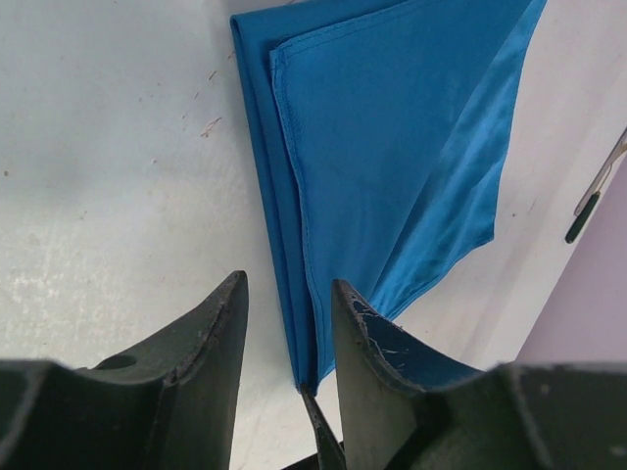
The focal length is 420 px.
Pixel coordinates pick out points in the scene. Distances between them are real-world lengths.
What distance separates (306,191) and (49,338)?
0.426 ft

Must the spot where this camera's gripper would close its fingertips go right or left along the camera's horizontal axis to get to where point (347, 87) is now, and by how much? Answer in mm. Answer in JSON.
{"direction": "right", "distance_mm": 25}

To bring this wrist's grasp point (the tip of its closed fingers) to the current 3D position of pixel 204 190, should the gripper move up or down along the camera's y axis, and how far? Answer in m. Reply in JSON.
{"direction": "up", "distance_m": 0.038}

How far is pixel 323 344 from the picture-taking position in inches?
10.69

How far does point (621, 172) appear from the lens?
735mm

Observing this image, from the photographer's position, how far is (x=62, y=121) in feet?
0.437

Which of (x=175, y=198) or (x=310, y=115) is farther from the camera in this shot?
(x=310, y=115)

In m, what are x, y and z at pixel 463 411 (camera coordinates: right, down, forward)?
(0.015, 0.017, 0.042)

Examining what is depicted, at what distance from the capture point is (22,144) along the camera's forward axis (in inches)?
5.03

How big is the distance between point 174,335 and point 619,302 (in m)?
0.842

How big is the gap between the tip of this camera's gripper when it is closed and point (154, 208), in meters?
0.066

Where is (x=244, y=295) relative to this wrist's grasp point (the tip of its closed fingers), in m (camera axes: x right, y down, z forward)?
(-0.013, 0.001, -0.016)

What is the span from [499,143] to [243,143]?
250 millimetres

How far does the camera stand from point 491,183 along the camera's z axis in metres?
0.373

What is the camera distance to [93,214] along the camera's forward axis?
0.153 meters

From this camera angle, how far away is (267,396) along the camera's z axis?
11.17 inches

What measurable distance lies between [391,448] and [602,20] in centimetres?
48.7

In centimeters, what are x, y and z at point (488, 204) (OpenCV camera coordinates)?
(15.8, -2.8, 38.8)

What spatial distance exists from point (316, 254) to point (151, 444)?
184mm

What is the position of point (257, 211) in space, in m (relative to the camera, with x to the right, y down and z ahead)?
(-0.028, -0.011, 0.209)

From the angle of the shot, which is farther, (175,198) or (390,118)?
(390,118)

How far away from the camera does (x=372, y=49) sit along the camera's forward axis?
20.7 centimetres

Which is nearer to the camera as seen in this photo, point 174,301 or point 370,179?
point 174,301

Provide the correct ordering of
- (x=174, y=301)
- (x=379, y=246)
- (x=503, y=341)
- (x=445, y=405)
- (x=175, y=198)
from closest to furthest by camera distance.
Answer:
1. (x=445, y=405)
2. (x=175, y=198)
3. (x=174, y=301)
4. (x=379, y=246)
5. (x=503, y=341)

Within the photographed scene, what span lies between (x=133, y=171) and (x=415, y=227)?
210mm

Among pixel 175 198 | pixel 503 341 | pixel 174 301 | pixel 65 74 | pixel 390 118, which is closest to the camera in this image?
pixel 65 74

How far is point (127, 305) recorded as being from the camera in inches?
7.04
